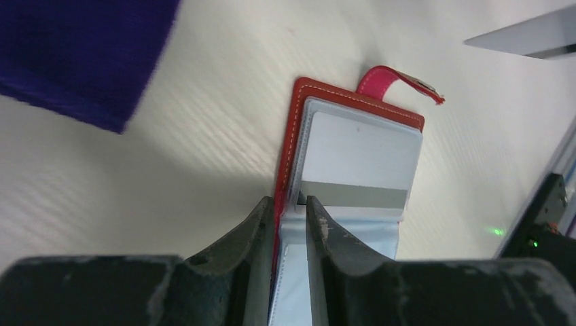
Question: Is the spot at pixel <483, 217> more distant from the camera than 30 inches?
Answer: no

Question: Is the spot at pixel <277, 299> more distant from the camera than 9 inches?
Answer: no

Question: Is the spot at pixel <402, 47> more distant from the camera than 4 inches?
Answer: yes

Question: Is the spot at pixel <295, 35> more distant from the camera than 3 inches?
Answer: yes

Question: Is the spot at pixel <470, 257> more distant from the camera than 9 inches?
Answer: yes

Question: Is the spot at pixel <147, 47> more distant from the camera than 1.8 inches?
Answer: yes

